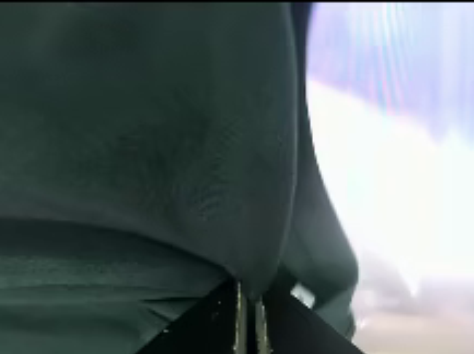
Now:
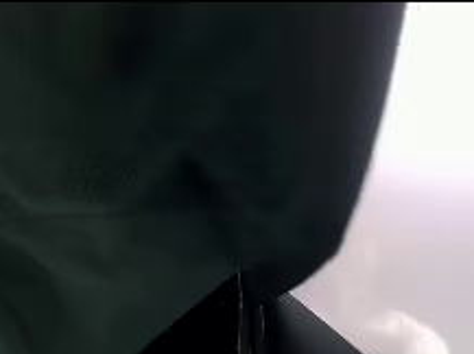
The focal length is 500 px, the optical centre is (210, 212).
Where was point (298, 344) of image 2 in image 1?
on the gripper
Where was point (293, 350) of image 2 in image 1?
on the gripper
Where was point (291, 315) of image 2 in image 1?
on the gripper
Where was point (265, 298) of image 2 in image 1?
on the gripper
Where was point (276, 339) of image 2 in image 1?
on the gripper
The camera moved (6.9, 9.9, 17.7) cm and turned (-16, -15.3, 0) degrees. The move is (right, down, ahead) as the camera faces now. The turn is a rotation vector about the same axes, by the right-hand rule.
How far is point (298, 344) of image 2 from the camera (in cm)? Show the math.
In image 1: it moves with the camera, so can't triangulate
Depth ≈ 11.0 cm
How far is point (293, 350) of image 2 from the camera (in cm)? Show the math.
In image 1: it moves with the camera, so can't triangulate
Depth ≈ 10.7 cm
